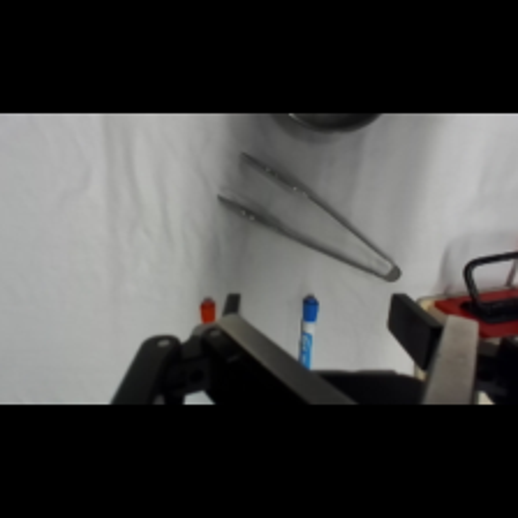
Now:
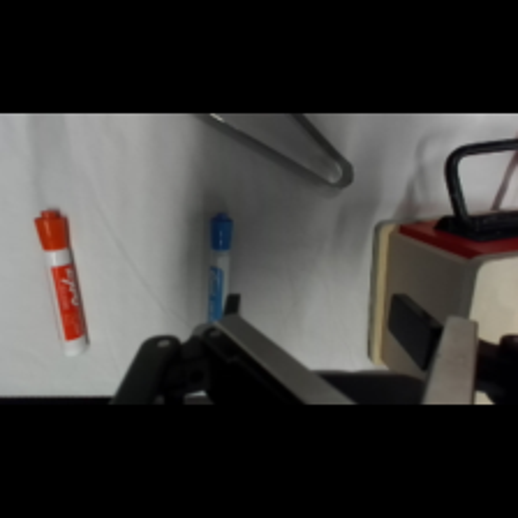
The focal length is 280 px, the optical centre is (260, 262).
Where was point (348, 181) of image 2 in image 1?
[397, 275]
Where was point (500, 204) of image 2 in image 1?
[512, 281]
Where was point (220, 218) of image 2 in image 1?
[309, 300]
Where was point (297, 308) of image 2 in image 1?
[360, 357]
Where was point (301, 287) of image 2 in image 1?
[363, 343]
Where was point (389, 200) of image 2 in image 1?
[426, 282]
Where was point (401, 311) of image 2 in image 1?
on the gripper
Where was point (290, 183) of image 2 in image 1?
[355, 276]
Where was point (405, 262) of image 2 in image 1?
hidden
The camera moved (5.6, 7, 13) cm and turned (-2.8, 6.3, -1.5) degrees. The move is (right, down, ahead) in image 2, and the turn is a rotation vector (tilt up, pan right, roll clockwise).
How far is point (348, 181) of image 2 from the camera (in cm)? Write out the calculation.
Same point in image 1: (397, 275)
Lens distortion: small
Corrected for the turn = (397, 275) rotated by (2.8, -6.3, 1.5) degrees = (360, 264)
Shift in y = 264 - 181 = 83 px
Pixels from centre = 264 - 262 = 2 px
Depth = (focal length × move down - pixels from centre × move ahead) / shift = (280 × 7 - 2 × 13) / 83 = (1960 - 26) / 83 = 1934 / 83 = 23.3 cm
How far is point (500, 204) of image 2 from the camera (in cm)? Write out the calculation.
Same point in image 1: (512, 281)
Lens distortion: small
Corrected for the turn = (512, 281) rotated by (2.8, -6.3, 1.5) degrees = (460, 272)
Shift in y = 272 - 204 = 68 px
Pixels from centre = 272 - 262 = 10 px
Depth = (focal length × move down - pixels from centre × move ahead) / shift = (280 × 7 - 10 × 13) / 68 = (1960 - 130) / 68 = 1830 / 68 = 26.9 cm
